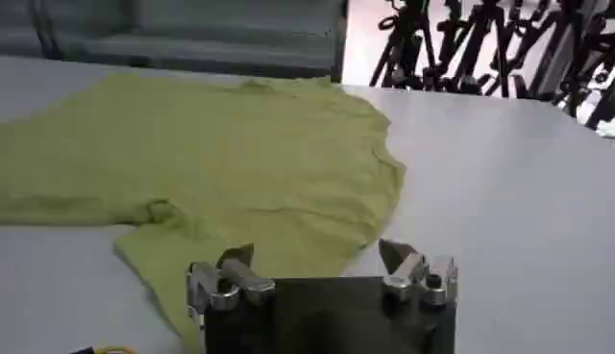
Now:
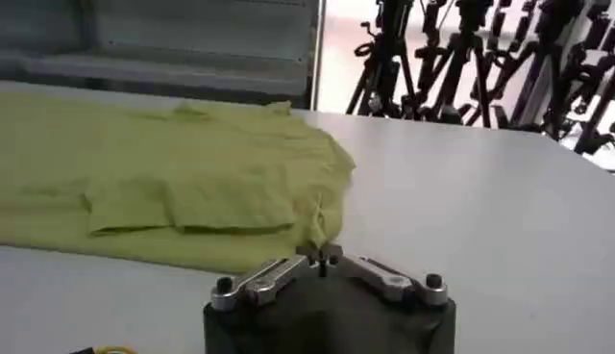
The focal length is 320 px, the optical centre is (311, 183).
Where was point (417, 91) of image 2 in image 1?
[438, 63]
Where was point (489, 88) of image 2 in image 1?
[509, 58]
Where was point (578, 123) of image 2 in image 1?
[596, 91]
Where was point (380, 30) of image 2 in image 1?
[403, 3]
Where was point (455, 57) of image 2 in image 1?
[476, 29]
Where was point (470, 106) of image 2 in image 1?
[489, 76]
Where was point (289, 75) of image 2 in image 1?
[319, 49]
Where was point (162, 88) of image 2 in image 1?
[199, 63]
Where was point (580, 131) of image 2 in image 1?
[599, 99]
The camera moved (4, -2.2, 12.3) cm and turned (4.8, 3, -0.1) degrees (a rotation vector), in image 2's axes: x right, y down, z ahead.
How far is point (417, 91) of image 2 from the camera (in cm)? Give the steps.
Match in image 1: (438, 63)
Lens distortion: small
With the camera's turn undone = (438, 63) rotated by (-4.8, -3, 0.1) degrees = (416, 95)
Parallax in y = 95 − 91 = 4 px, too small to triangulate
Depth ≈ 111.6 cm
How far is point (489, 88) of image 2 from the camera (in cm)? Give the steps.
Match in image 1: (509, 58)
Lens distortion: small
With the camera's turn undone = (509, 58) rotated by (-4.8, -3, 0.1) degrees = (482, 91)
Parallax in x = 482 − 489 = -7 px, too small to triangulate
Depth ≈ 127.3 cm
